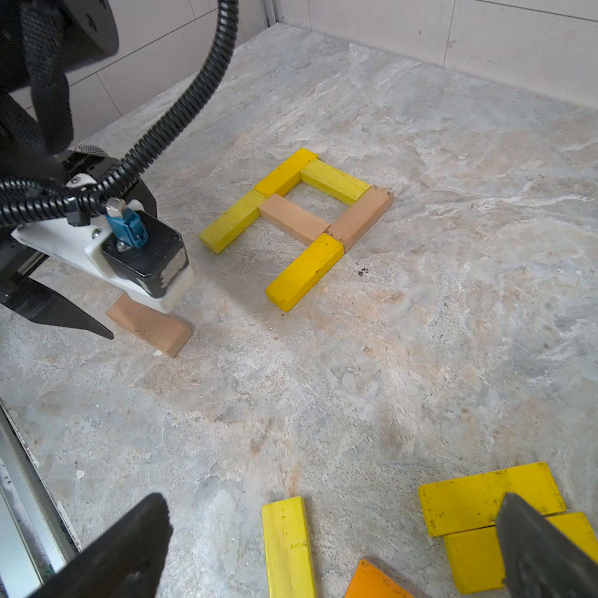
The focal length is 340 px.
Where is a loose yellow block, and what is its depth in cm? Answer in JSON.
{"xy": [288, 544], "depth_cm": 22.9}
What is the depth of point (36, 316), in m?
0.228
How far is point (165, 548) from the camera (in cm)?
9.3
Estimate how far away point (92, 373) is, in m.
0.326
